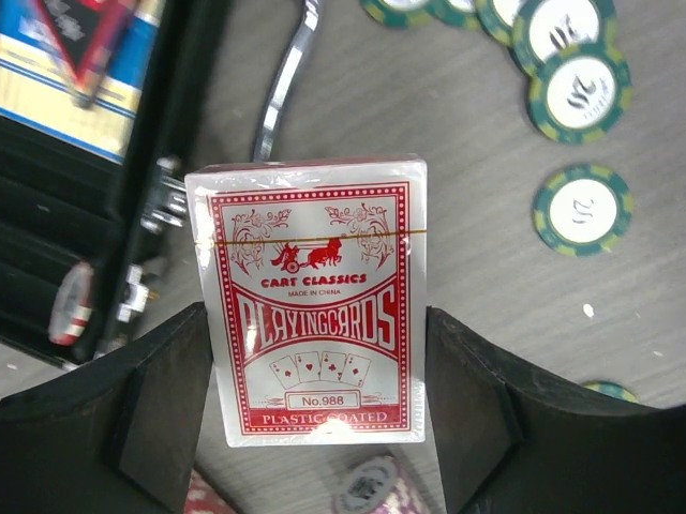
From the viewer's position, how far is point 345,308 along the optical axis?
0.439 ft

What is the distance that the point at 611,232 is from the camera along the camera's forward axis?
0.20 meters

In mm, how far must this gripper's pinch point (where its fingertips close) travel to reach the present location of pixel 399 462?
128

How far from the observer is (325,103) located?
20.6 centimetres

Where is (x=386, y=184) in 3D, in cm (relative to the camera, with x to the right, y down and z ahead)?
(1.1, -1.9, 12.3)

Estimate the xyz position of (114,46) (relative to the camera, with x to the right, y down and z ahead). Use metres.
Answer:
(-0.089, -0.082, 0.175)

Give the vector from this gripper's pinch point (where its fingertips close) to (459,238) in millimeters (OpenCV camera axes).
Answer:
(62, -27, 65)

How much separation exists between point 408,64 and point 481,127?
41 mm

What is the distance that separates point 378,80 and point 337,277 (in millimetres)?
110

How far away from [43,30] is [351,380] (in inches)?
7.00

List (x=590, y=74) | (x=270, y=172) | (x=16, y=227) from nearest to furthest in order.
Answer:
1. (x=270, y=172)
2. (x=590, y=74)
3. (x=16, y=227)

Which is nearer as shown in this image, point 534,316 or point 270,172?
point 270,172

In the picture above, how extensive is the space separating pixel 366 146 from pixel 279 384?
0.12m

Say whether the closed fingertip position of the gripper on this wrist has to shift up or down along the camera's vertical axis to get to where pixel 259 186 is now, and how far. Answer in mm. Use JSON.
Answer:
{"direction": "up", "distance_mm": 37}

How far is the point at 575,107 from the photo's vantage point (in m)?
0.19

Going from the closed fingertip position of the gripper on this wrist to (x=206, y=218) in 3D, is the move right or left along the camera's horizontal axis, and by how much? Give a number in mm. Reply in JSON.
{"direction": "left", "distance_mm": 28}

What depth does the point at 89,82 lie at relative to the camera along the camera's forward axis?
0.587ft

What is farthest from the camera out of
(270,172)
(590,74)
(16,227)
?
(16,227)

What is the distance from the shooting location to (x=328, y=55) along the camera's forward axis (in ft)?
0.66

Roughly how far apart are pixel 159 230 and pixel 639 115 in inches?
8.16

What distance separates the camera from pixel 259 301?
0.13 m

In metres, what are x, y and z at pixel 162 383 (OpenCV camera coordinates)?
(-0.039, 0.027, 0.098)

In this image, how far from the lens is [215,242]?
0.13 metres

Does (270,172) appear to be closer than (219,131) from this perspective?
Yes

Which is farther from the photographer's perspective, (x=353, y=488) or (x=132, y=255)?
(x=353, y=488)

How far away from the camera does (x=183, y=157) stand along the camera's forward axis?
0.21 metres

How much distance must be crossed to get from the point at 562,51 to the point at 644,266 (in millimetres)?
100
